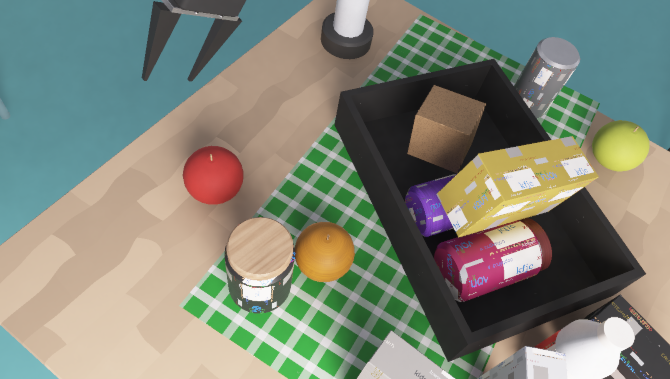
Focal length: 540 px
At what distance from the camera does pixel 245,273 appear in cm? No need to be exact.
about 56 cm
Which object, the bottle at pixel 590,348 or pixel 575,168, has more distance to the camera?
pixel 575,168
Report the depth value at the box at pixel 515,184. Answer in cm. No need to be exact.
about 59 cm
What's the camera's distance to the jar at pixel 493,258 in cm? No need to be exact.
about 65 cm
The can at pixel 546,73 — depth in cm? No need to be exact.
about 80 cm
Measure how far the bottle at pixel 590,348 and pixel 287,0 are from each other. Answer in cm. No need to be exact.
about 198 cm
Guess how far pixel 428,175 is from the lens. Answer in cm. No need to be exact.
about 79 cm
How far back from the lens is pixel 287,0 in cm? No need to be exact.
about 222 cm
